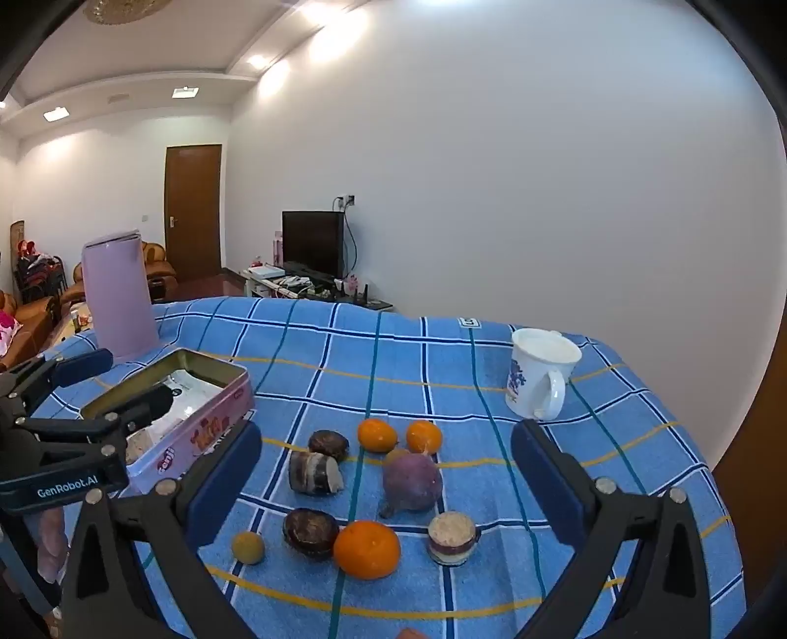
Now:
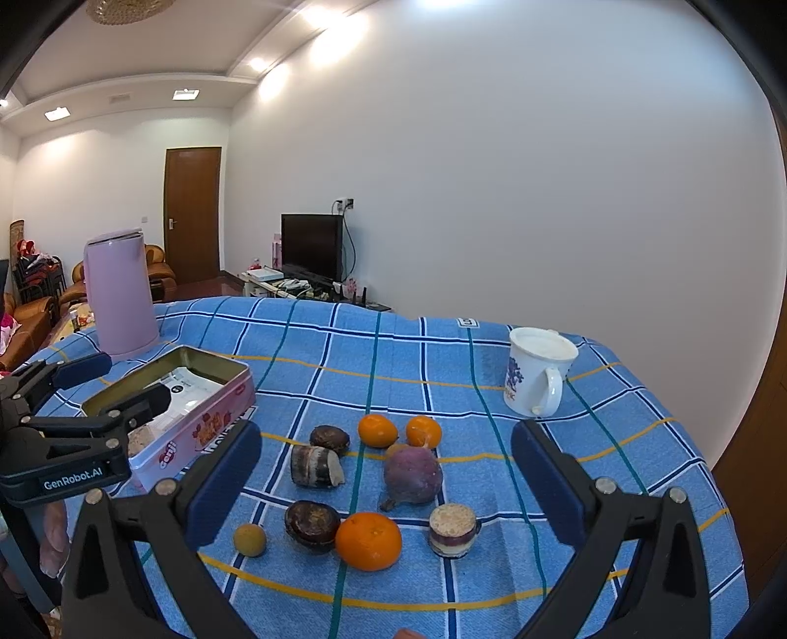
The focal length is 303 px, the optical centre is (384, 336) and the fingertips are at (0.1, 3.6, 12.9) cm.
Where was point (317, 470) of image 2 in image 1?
[315, 478]
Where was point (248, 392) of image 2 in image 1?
[246, 396]
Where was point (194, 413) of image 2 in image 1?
[192, 417]
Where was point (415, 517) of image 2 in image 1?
[414, 524]
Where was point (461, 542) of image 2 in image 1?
[460, 551]
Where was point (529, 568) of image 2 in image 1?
[529, 577]
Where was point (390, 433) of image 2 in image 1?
[390, 438]
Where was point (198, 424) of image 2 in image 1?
[196, 429]
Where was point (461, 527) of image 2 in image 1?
[460, 537]
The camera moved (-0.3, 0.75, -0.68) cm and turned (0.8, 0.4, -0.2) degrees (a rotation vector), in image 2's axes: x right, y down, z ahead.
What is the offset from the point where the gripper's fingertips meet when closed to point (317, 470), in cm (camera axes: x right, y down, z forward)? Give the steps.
In image 1: (315, 478)
Lens distortion: too large to triangulate
Depth by eye: about 23.0 cm
Right of the camera: about -5.6 cm
Down from the camera: about 11.2 cm
Offset = (right, down, depth) - fingertips = (-5.6, 11.2, 23.0) - (0.1, 3.6, 12.9) = (-5.7, 7.6, 10.1) cm
Between the fingers? no
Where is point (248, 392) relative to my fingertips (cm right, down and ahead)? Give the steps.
In image 1: (246, 396)
Lens distortion: small
With the camera's turn undone = (246, 396) rotated by (-0.8, -0.4, 0.2) degrees = (243, 400)
Parallax in y = 400 - 392 = 8 px, too small to triangulate
Depth by eye: about 33.6 cm
Right of the camera: about -16.5 cm
Down from the camera: about 6.8 cm
Offset = (right, down, depth) - fingertips = (-16.5, 6.8, 33.6) - (0.1, 3.6, 12.9) = (-16.6, 3.2, 20.7) cm
Between the fingers? no
